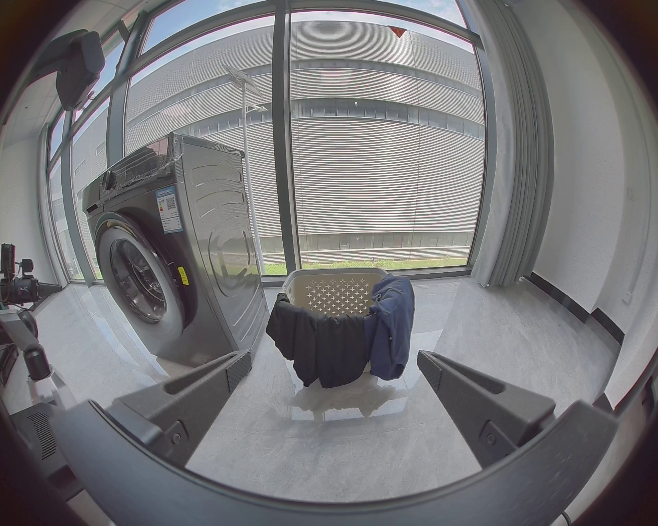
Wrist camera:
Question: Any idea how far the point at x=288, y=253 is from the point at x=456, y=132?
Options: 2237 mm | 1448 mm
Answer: 1448 mm

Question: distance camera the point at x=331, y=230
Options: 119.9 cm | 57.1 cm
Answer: 119.9 cm

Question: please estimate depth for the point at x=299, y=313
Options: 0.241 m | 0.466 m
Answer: 0.466 m

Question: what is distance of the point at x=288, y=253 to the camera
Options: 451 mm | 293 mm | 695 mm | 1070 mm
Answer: 1070 mm

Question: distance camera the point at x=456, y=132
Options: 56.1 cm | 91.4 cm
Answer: 91.4 cm

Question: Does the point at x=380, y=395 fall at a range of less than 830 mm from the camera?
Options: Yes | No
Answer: Yes

